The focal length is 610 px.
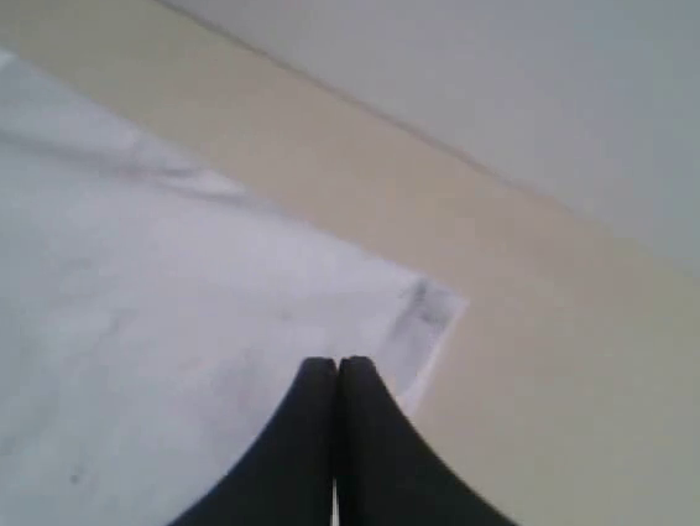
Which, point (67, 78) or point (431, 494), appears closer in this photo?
point (431, 494)

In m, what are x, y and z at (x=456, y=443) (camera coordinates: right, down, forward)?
(0.046, 0.077, 0.268)

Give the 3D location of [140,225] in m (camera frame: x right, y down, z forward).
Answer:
(-0.096, -0.017, 0.279)

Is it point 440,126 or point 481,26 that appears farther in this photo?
point 440,126

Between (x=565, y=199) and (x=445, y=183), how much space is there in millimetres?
66

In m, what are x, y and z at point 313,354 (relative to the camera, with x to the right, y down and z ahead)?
(-0.016, 0.040, 0.271)

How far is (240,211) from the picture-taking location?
0.293 m

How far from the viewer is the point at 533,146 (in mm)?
304

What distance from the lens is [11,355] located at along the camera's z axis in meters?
0.244

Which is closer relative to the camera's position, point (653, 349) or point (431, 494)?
point (431, 494)

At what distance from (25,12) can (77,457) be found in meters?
0.230

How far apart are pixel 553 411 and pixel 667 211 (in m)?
0.114

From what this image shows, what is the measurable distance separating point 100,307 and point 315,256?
0.321 ft

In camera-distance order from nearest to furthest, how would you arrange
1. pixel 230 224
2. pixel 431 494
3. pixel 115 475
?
pixel 431 494, pixel 115 475, pixel 230 224

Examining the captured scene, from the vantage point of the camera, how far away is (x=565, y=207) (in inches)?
13.31

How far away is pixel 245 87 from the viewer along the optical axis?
1.069ft

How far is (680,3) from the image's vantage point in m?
0.205

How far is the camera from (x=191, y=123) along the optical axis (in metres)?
0.308

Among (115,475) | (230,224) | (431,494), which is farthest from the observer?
(230,224)

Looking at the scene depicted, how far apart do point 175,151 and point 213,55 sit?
0.223 ft

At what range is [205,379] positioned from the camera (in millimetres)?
257

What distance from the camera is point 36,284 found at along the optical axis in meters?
0.257

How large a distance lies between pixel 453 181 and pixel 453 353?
97mm
